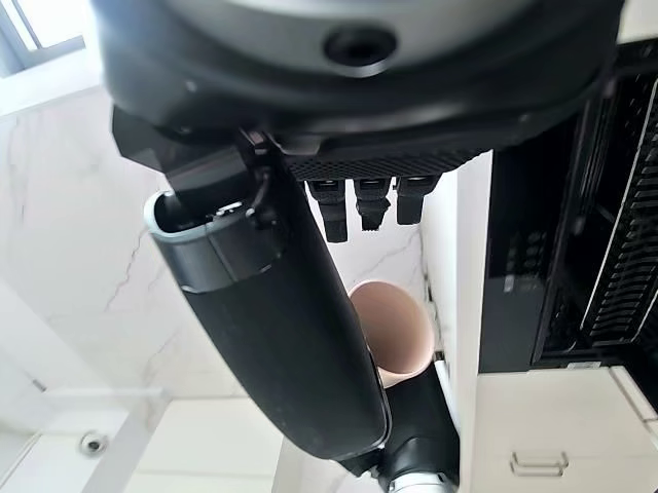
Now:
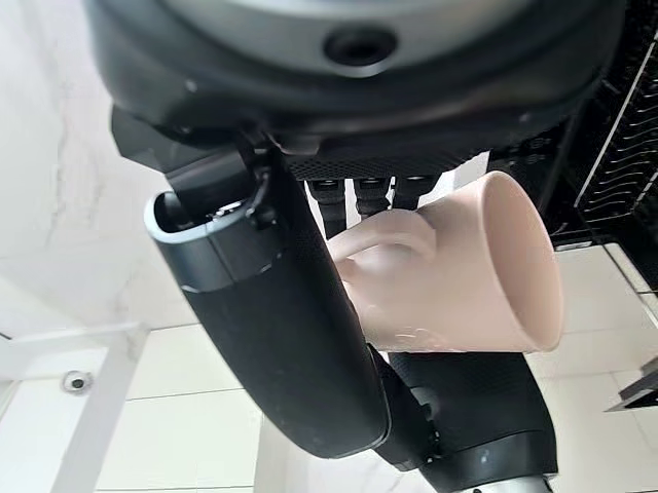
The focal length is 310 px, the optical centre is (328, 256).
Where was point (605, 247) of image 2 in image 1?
[611, 368]
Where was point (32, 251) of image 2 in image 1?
[91, 312]
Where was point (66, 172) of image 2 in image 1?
[139, 251]
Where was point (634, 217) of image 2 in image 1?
[639, 344]
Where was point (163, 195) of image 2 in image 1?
on the gripper
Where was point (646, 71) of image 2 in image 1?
[621, 223]
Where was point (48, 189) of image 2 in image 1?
[122, 264]
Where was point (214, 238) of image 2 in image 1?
on the gripper
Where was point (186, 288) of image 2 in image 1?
on the gripper
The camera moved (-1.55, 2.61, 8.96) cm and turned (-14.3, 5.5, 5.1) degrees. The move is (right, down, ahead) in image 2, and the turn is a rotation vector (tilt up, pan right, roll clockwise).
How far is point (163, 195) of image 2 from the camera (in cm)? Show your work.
In image 1: it moves with the camera, so can't triangulate
Depth by eye ≈ 6.8 cm
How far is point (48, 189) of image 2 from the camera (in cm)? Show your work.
In image 1: (122, 264)
Lens distortion: small
Corrected for the turn = (122, 264) rotated by (14.3, -5.5, -5.1) degrees = (70, 205)
Parallax in x = 70 − 48 = 22 px
Pixels from centre = 70 − 328 = -258 px
Depth = (focal length × move right − pixels from centre × move ahead) / parallax = (310 × (-1.55) − (-258) × 8.96) / 22 = (-480.5 − (-2311.68)) / 22 = 1831.18 / 22 = 83.2 cm
